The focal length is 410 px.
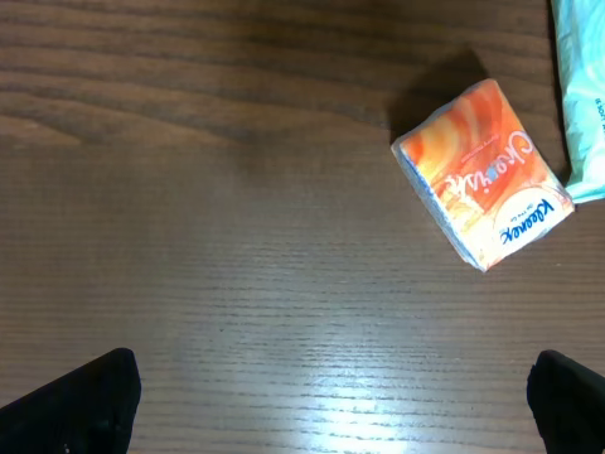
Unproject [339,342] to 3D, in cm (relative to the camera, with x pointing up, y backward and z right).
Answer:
(-6.2, -22.1, 2.1)

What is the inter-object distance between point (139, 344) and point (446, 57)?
219 mm

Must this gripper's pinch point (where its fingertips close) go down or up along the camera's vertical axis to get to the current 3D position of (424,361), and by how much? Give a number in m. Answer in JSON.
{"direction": "down", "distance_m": 0.040}

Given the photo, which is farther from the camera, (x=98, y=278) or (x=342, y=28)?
(x=98, y=278)

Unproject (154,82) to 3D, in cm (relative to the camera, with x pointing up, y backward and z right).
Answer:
(7.1, -20.7, -7.2)

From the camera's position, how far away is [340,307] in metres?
0.218

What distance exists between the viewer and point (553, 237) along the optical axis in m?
0.206

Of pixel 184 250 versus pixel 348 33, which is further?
pixel 184 250

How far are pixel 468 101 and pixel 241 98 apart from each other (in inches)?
4.24

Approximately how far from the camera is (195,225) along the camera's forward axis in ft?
0.709

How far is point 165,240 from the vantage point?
0.218m

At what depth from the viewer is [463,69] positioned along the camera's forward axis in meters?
0.197

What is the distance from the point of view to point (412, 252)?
21.2cm

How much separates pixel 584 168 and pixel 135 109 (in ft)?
0.717

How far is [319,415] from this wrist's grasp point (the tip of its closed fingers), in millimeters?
150

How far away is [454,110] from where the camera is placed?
17.4cm

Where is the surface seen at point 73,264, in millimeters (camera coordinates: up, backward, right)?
(-20, -223, -119)

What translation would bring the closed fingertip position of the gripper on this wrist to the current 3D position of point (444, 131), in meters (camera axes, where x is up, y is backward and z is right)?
(0.075, -0.079, 0.055)

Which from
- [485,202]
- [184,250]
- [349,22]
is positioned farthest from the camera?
[184,250]

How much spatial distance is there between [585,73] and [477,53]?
49 millimetres

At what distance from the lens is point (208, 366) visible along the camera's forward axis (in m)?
0.227

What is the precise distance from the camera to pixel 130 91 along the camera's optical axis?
20.8 cm

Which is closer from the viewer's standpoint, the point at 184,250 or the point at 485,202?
the point at 485,202

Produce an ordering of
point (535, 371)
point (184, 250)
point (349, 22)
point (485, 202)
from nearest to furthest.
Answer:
1. point (535, 371)
2. point (485, 202)
3. point (349, 22)
4. point (184, 250)

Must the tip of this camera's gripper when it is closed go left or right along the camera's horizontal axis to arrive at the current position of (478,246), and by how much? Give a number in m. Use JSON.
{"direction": "right", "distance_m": 0.074}

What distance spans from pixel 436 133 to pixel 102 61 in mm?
164

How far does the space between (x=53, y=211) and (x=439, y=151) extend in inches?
7.64
